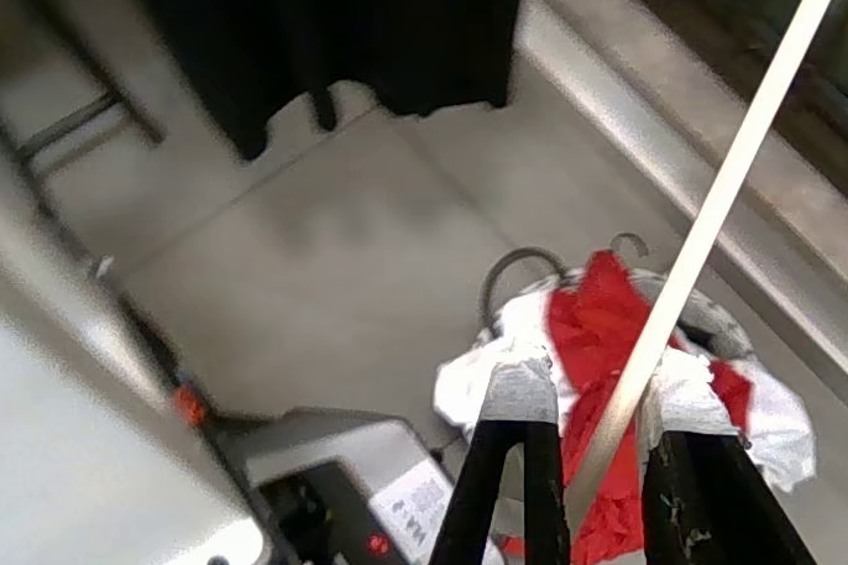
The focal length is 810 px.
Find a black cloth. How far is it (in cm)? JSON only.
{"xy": [281, 24], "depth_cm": 76.0}
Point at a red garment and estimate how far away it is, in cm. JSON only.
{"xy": [593, 314], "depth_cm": 99.3}
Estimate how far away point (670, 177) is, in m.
1.341
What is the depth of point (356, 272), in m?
1.403
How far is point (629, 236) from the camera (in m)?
1.372
